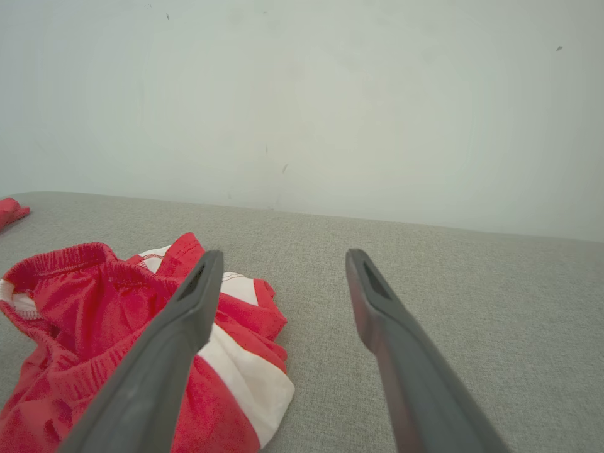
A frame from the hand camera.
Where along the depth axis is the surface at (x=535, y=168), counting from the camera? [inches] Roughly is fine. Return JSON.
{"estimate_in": 18}

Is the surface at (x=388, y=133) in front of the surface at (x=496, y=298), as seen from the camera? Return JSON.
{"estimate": false}

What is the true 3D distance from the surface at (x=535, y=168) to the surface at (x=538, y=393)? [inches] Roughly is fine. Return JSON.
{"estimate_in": 15}

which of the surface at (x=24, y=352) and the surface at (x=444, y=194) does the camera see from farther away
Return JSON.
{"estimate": "surface at (x=444, y=194)"}

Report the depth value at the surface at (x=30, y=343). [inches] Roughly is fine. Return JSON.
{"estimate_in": 8}

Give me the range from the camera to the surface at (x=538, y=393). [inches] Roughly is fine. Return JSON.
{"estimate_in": 7}

